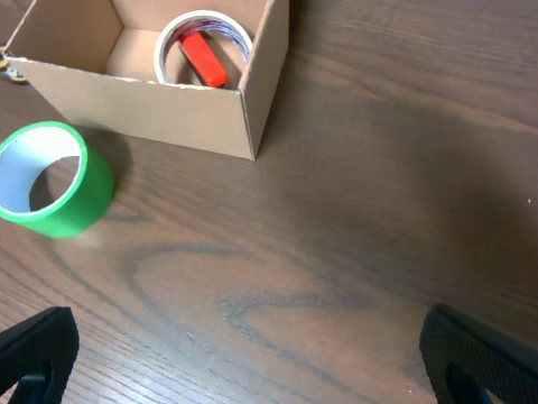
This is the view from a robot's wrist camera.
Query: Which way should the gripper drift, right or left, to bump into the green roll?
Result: Left.
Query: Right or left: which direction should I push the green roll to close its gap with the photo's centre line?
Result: Right.
